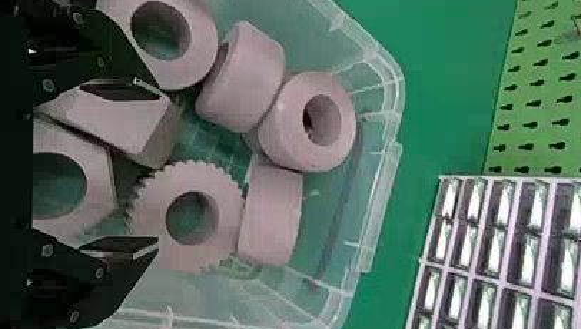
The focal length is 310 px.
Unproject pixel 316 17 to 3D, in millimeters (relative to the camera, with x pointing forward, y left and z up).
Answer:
(268, -23, 127)

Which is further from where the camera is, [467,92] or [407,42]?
[467,92]

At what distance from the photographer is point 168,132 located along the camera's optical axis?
253 millimetres

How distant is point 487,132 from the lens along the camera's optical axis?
680mm

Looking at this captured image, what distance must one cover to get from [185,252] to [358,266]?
15.7 cm

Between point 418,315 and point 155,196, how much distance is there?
468mm

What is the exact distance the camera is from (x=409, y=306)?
53.1 cm

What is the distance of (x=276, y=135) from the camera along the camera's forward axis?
277 millimetres

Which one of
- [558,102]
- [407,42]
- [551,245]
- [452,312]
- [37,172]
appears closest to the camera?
[37,172]

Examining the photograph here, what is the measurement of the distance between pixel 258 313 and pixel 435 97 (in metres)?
0.509

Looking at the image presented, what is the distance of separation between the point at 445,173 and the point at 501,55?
1.179 feet

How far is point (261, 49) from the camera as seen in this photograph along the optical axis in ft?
0.862

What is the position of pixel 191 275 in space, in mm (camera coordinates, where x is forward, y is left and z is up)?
(297, 97, -108)

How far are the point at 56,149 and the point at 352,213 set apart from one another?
25.0 cm

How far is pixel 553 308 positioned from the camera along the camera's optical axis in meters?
0.382

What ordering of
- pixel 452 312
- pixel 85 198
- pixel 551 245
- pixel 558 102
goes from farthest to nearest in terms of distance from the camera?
pixel 558 102 > pixel 452 312 > pixel 551 245 > pixel 85 198

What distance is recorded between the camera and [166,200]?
0.265 m

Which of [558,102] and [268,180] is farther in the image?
[558,102]

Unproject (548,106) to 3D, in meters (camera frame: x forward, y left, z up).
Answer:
(0.614, -0.519, 0.117)

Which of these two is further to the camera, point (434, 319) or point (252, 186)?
point (434, 319)

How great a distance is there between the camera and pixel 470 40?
644 mm

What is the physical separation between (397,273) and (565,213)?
25.0 centimetres

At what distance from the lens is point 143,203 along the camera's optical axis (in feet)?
0.836
